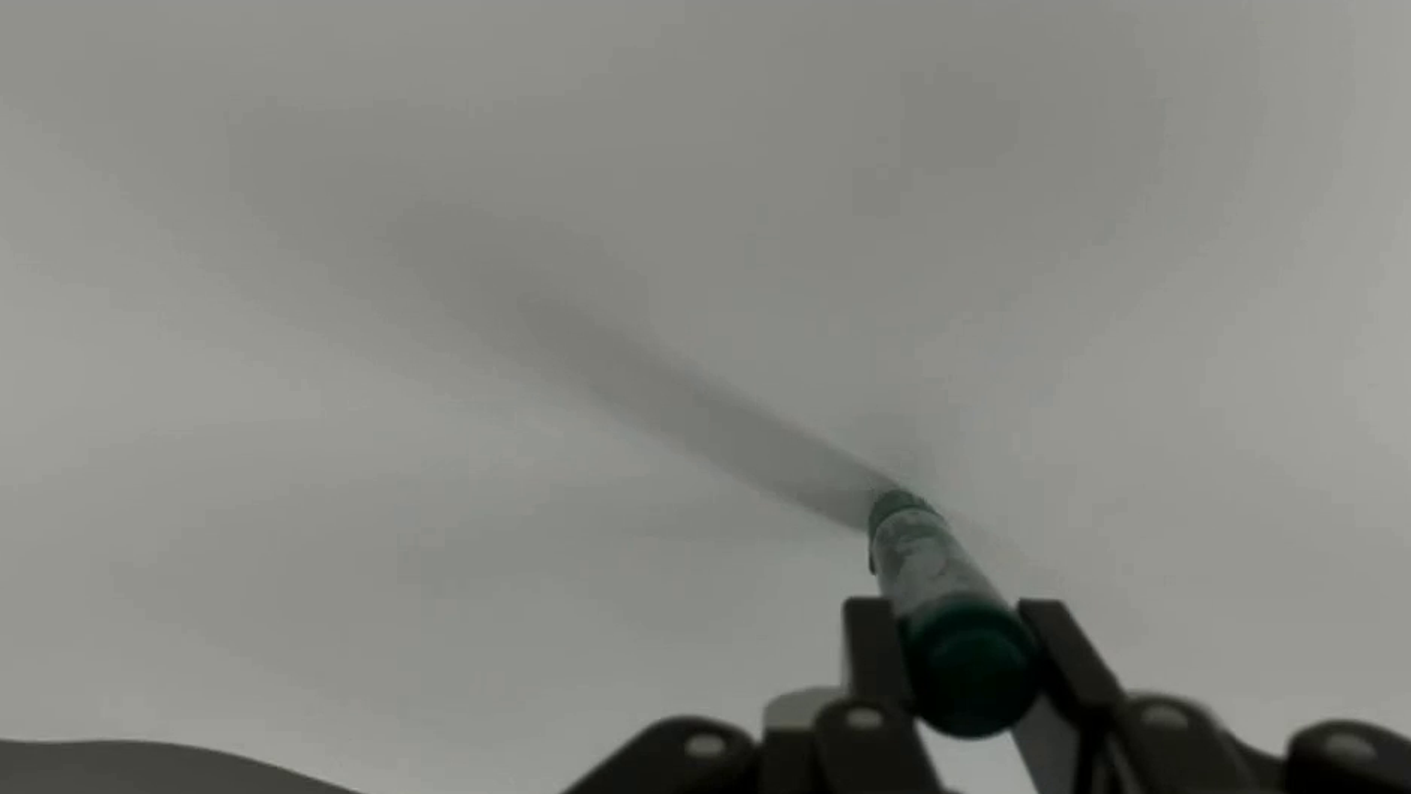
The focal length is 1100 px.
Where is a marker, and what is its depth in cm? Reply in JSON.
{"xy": [966, 634], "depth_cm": 14.9}
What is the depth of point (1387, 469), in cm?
25.3
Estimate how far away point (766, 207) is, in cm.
22.4
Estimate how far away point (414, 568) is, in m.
0.279
